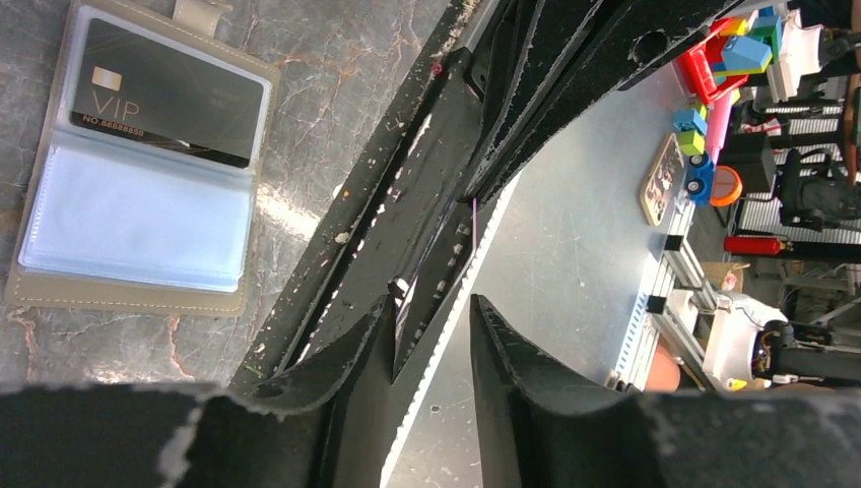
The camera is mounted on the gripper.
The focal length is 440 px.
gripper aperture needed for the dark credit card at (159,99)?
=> 5.3 cm
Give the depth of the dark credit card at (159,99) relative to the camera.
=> 23.3 cm
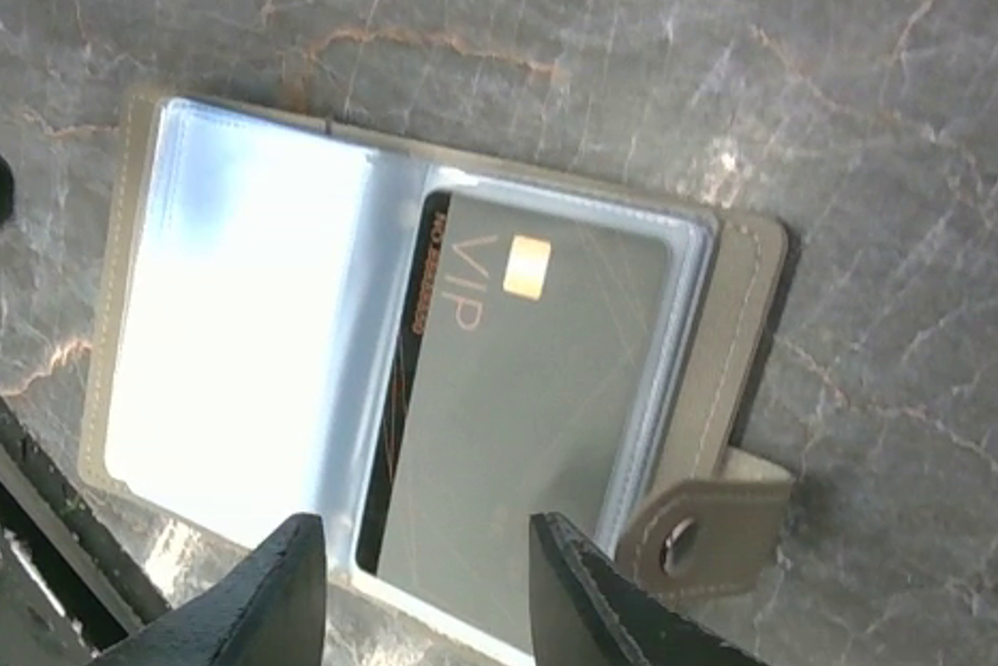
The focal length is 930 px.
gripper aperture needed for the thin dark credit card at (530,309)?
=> 5.1 cm
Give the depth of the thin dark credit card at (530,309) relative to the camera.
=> 18.0 cm
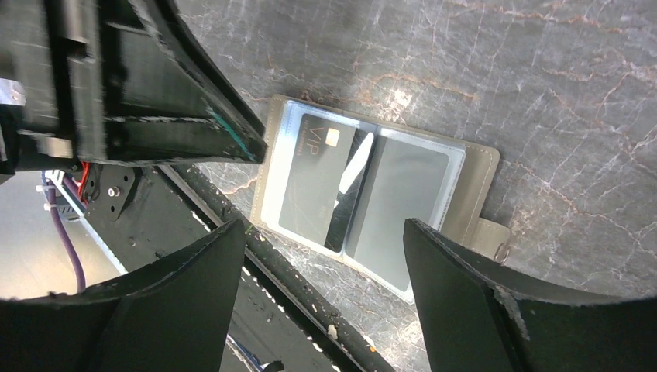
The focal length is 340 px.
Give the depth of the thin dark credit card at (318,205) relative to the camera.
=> 23.6 cm
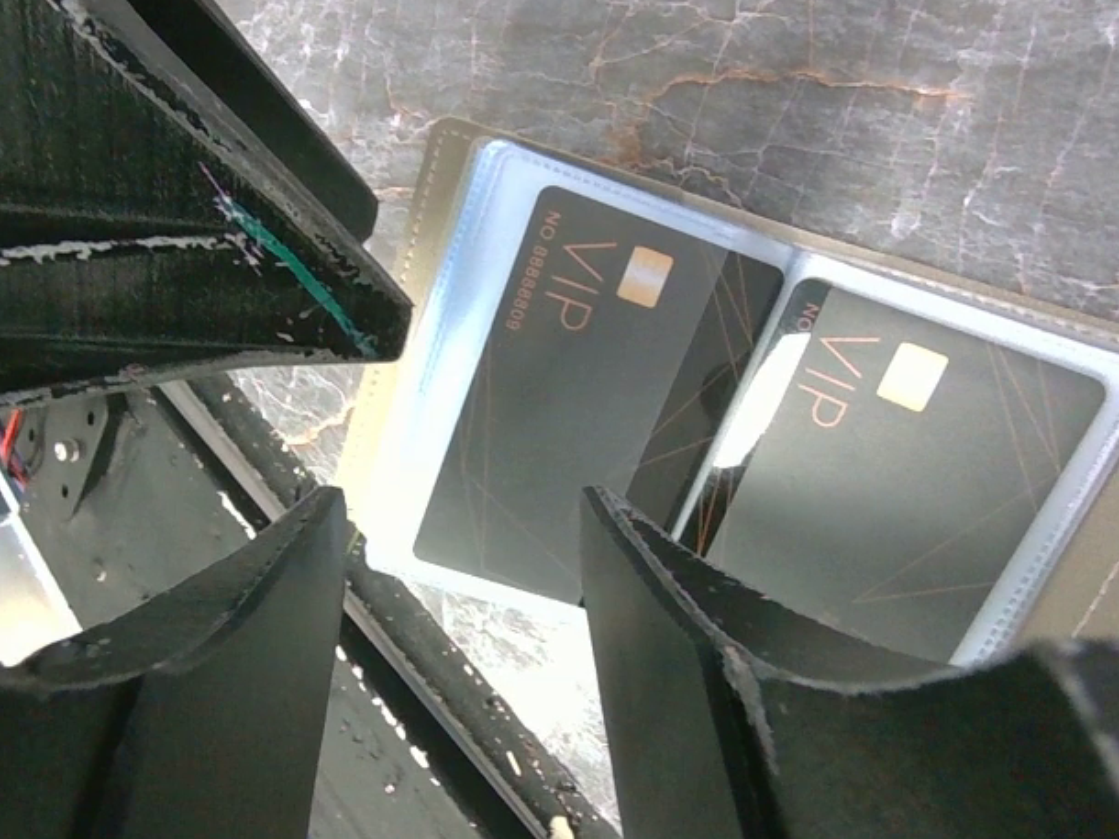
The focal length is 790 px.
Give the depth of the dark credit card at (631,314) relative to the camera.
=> 16.2 cm
